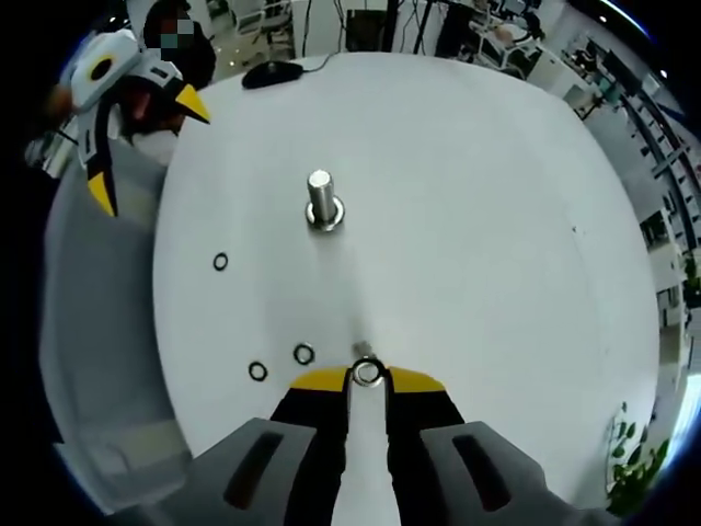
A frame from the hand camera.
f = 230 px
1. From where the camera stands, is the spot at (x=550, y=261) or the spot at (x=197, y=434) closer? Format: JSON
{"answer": "spot at (x=197, y=434)"}
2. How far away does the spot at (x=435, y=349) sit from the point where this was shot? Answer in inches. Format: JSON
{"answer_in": 7.5}
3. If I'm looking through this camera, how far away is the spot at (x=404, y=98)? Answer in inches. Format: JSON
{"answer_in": 11.2}
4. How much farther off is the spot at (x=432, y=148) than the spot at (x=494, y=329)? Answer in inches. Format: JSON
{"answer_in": 2.2}
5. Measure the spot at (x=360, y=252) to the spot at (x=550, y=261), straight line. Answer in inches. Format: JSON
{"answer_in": 9.7}
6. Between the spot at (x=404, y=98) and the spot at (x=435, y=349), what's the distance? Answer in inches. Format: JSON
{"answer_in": 13.7}
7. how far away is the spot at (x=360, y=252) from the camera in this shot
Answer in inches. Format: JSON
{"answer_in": 8.3}
